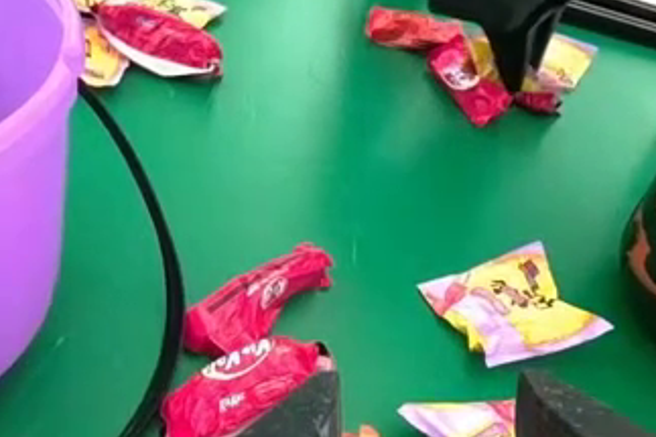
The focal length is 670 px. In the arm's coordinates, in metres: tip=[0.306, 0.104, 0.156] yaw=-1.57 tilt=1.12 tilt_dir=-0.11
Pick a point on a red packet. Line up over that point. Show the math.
Red packet: pixel (480, 94)
Where the gripper would land: below the picture
Offset right in the picture ~ 0.104 m
Offset up in the picture ~ 0.371 m
Picture right, in the arm's axes = (cos(yaw), sin(yaw)) = (cos(-1.57), sin(-1.57)) = (0.001, -1.000)
Picture up, in the arm's axes = (-sin(yaw), cos(yaw)) = (1.000, 0.001)
Move = offset right * picture right + offset up * picture up = 0.104 * (0.001, -1.000) + 0.371 * (1.000, 0.001) = (0.371, -0.104) m
Target = tip + move = (0.306, 0.104) + (0.371, -0.104) = (0.677, 0.000) m
Length of the move = sqrt(0.371**2 + (-0.104)**2) = 0.385 m
Lined up to begin with (within 0.02 m)? 0.385 >= 0.02, so no
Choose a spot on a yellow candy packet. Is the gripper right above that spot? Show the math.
Yellow candy packet: pixel (466, 427)
Where the gripper would land: below the picture
Offset right in the picture ~ 0.066 m
Offset up in the picture ~ 0.092 m
Picture right, in the arm's axes = (cos(yaw), sin(yaw)) = (cos(-1.57), sin(-1.57)) = (0.001, -1.000)
Picture up, in the arm's axes = (-sin(yaw), cos(yaw)) = (1.000, 0.001)
Move = offset right * picture right + offset up * picture up = 0.066 * (0.001, -1.000) + 0.092 * (1.000, 0.001) = (0.092, -0.066) m
Target = tip + move = (0.306, 0.104) + (0.092, -0.066) = (0.398, 0.038) m
Length of the move = sqrt(0.092**2 + (-0.066)**2) = 0.113 m
Lined up (within 0.02 m)? 0.113 >= 0.02, so no
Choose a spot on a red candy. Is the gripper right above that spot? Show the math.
Red candy: pixel (232, 318)
Where the gripper would land: below the picture
Offset right in the picture ~ -0.039 m
Offset up in the picture ~ 0.130 m
Picture right, in the arm's axes = (cos(yaw), sin(yaw)) = (cos(-1.57), sin(-1.57)) = (0.001, -1.000)
Picture up, in the arm's axes = (-sin(yaw), cos(yaw)) = (1.000, 0.001)
Move = offset right * picture right + offset up * picture up = -0.039 * (0.001, -1.000) + 0.130 * (1.000, 0.001) = (0.130, 0.039) m
Target = tip + move = (0.306, 0.104) + (0.130, 0.039) = (0.436, 0.143) m
Length of the move = sqrt(0.130**2 + 0.039**2) = 0.136 m
Lined up (within 0.02 m)? 0.136 >= 0.02, so no
